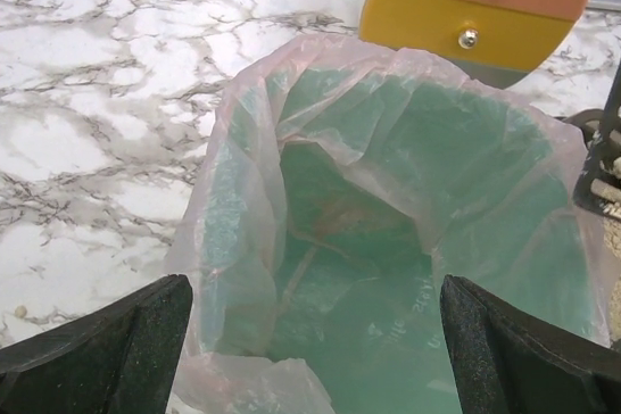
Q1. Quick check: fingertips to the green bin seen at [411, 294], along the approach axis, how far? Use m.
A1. 0.147 meters along the approach axis.

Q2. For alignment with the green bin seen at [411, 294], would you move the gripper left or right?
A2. Going by the photo, right.

